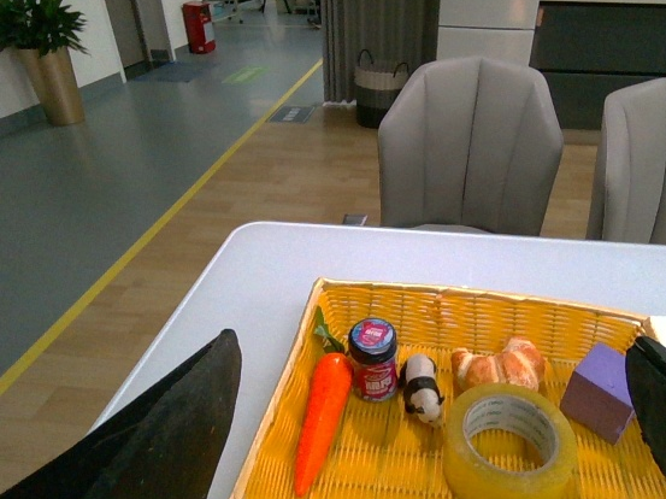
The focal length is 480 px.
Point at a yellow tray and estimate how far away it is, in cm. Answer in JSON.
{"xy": [381, 480], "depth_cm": 42.0}
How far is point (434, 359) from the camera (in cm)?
54.0
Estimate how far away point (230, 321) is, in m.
0.621
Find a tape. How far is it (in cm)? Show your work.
Location: (501, 495)
Opposite edges: (445, 441), (575, 467)
Size in the image = sqrt((575 - 445)**2 + (467 - 441)**2) = 133 px
True size ~ 10.4 cm
Distance from the camera = focal length * true size / size in the image = 480 * 10.4 / 133 = 37.5 cm
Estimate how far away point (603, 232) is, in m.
1.015
